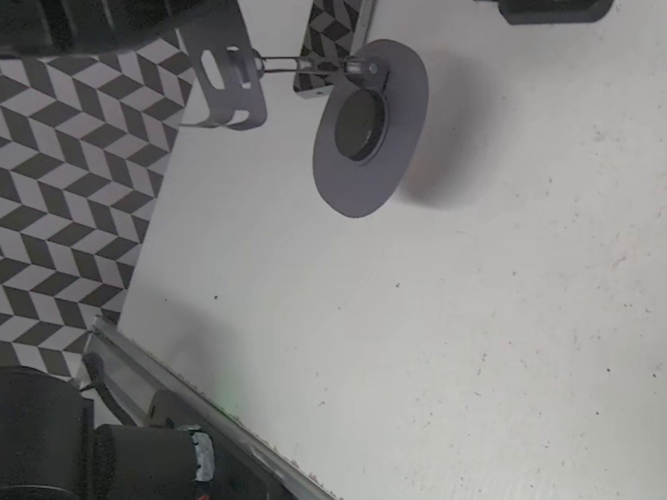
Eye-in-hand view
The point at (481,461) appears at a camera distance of 23.4 centimeters.
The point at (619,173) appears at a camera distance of 21.6 centimeters.
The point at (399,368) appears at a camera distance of 29.3 centimeters.
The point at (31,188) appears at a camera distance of 64.1 centimeters.
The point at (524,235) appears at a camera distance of 24.8 centimeters.
